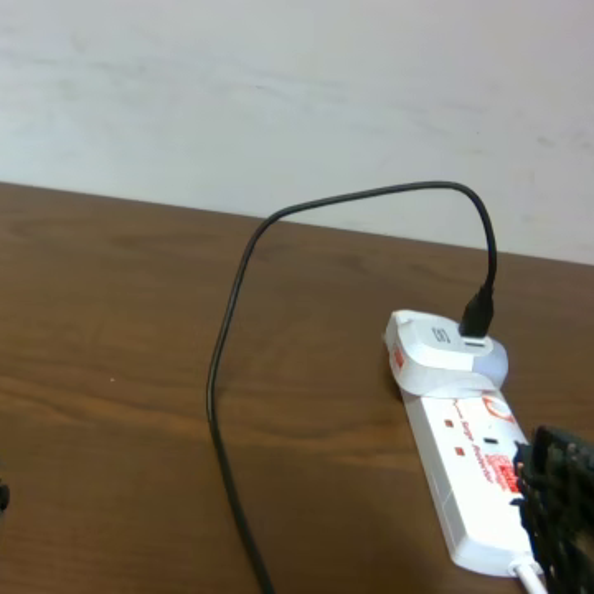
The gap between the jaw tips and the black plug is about 0.294 m.
